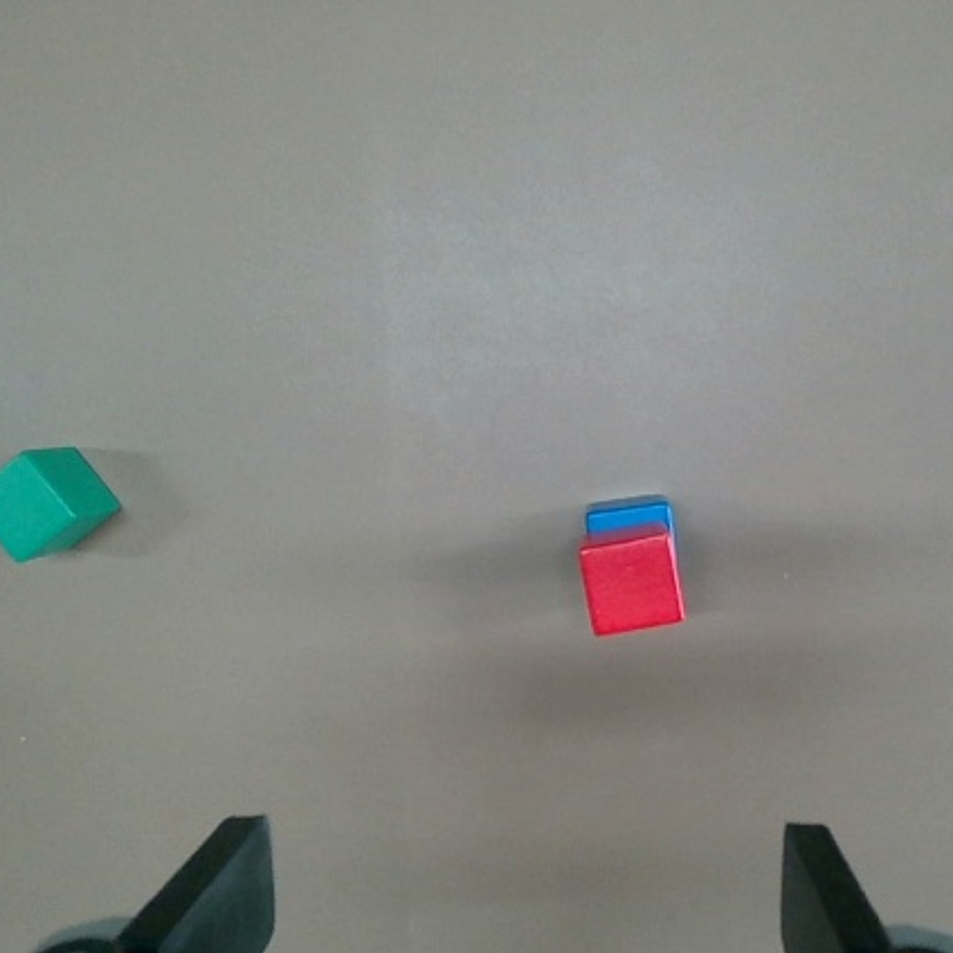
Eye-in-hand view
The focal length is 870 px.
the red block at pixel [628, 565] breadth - 4.9 centimeters
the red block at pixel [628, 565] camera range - 45.9 centimeters
